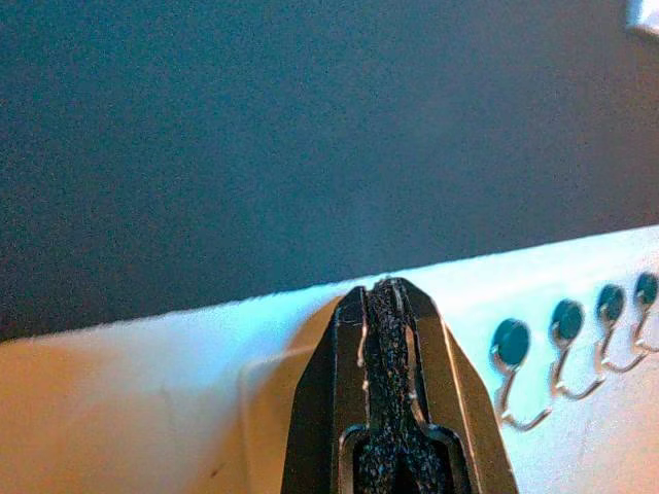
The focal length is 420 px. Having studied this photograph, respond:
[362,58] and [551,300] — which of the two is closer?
[362,58]

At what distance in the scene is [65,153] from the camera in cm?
8.8

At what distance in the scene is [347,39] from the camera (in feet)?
0.388

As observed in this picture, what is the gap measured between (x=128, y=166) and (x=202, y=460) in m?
0.070

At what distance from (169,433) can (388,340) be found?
55mm

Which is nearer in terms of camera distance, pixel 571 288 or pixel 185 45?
pixel 185 45

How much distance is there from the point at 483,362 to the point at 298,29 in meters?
0.116

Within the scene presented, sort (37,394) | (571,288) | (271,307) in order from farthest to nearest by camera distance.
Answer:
(571,288) → (271,307) → (37,394)

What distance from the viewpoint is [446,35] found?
135 mm

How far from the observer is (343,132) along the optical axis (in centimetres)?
12.0

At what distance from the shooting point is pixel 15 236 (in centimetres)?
8.5

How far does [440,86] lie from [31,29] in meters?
0.108

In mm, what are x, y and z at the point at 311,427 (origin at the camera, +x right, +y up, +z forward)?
(-3, -29, 66)

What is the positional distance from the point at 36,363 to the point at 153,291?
0.026 m

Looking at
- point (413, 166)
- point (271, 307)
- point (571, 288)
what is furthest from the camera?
point (571, 288)

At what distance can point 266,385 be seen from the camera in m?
0.104

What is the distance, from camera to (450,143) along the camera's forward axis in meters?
0.139

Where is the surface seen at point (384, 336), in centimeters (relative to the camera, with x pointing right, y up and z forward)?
(1.0, -1.8, 8.2)

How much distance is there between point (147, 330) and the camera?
92 mm

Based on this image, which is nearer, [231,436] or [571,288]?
[231,436]

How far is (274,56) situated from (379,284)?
65 millimetres

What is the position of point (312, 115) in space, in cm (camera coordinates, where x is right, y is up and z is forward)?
(-0.6, 3.6, 11.5)

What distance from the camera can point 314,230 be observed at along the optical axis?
11.6cm
